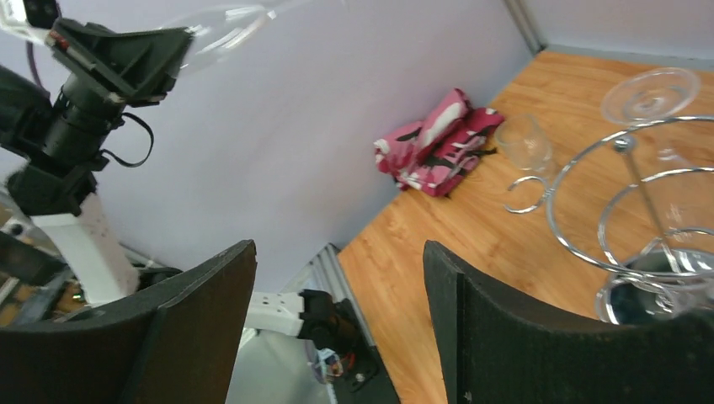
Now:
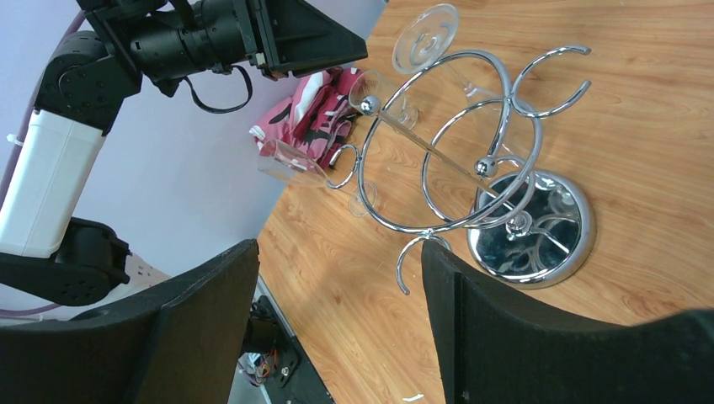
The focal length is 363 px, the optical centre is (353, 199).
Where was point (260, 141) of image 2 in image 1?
[381, 154]
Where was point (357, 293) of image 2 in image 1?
hidden
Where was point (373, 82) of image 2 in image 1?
[520, 126]
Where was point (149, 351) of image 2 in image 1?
on the gripper
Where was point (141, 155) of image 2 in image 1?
[279, 139]
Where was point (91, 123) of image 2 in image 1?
moved
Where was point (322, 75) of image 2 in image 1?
[459, 109]
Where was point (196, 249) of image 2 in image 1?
[291, 237]
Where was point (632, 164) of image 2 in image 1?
out of view
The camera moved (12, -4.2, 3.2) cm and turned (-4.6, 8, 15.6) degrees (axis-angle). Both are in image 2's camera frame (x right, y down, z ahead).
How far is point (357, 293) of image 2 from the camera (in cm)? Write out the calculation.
Same point in image 1: hidden, so can't triangulate
Depth ~ 60.3 cm
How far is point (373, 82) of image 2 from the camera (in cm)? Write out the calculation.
Same point in image 1: (520, 126)
Lens distortion: small
Without the rotation = (520, 126) rotated by (4.6, -8, -15.6) degrees = (437, 65)
Disparity in x = 437 - 373 = 64 px
Pixels from centre = 437 - 353 = 84 px
Depth = (focal length * move right - pixels from centre * move ahead) / disparity = (363 * 12 - 84 * 3.2) / 64 = (4356 - 268.8) / 64 = 4087.2 / 64 = 63.9 cm
